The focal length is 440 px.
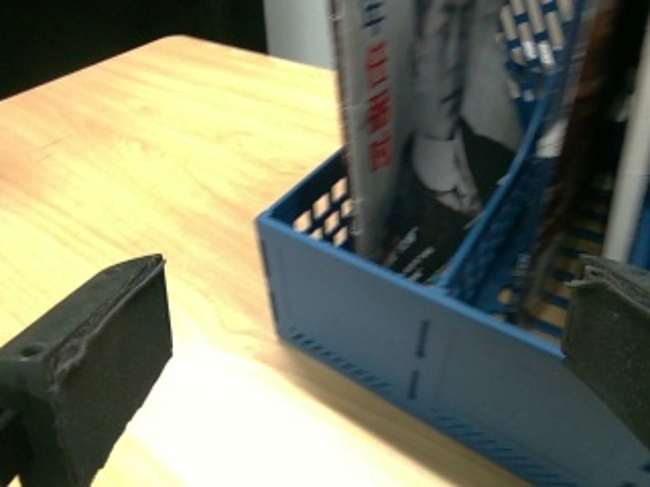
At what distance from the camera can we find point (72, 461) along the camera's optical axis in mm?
61

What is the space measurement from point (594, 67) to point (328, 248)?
11.5 centimetres

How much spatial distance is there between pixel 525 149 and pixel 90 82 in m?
0.53

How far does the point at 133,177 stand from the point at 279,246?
24.4 cm

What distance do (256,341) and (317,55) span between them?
1712mm

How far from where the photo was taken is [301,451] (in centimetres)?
20.6

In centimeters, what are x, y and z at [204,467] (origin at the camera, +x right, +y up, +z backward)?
(-5.6, -10.4, -20.3)

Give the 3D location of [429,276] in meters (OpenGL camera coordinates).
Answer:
(0.065, -0.021, -0.274)

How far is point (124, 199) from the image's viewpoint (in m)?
0.36

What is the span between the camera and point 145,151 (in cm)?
41.4

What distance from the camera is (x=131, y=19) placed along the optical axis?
1.54 metres

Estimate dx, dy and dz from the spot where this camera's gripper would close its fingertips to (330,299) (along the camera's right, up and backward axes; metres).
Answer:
(-0.007, -0.018, -0.084)

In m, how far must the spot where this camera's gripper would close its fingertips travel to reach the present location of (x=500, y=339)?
0.07

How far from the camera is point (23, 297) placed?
0.940 feet

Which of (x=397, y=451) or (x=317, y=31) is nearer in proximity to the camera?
(x=397, y=451)

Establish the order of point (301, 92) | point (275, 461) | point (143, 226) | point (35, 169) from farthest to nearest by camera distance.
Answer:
1. point (301, 92)
2. point (35, 169)
3. point (143, 226)
4. point (275, 461)

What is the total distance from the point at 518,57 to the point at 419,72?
5.97 inches

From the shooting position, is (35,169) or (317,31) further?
(317,31)

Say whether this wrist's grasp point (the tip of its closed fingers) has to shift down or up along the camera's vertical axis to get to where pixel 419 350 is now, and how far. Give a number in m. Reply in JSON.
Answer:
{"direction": "down", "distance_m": 0.037}

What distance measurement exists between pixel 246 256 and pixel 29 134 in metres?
0.31

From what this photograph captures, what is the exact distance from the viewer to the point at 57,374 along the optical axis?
0.06 m

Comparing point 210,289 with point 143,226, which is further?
point 143,226

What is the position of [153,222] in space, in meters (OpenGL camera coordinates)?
(-0.131, 0.016, -0.336)

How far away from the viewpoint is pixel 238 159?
1.293ft

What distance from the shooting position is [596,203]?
309mm

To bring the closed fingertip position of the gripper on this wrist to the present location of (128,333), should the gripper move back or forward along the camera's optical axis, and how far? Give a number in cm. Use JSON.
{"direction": "back", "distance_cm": 3.6}

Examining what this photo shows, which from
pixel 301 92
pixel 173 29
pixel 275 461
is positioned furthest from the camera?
pixel 173 29
